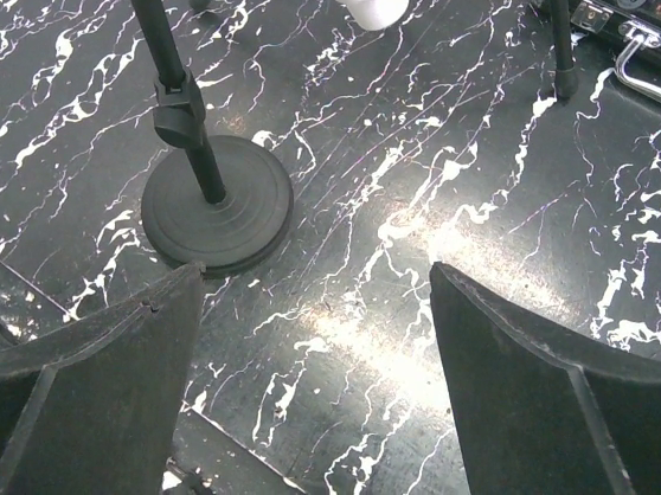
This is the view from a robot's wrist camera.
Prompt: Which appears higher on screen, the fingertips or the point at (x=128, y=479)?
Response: The fingertips

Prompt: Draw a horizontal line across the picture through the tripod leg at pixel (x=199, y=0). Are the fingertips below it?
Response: Yes

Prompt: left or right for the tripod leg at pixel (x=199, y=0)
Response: Left

